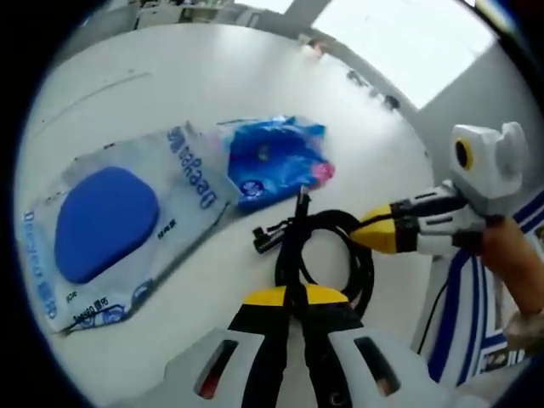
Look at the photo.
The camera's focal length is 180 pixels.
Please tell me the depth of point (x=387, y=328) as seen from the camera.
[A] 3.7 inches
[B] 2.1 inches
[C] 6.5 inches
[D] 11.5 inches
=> C
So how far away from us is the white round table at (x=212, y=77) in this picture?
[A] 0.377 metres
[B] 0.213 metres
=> B
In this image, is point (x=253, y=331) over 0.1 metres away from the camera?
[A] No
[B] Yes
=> A
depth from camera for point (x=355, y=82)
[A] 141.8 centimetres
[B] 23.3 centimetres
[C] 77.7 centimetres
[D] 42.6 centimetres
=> C
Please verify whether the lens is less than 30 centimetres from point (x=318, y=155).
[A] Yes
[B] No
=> A
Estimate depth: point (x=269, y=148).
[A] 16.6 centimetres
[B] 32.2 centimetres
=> A
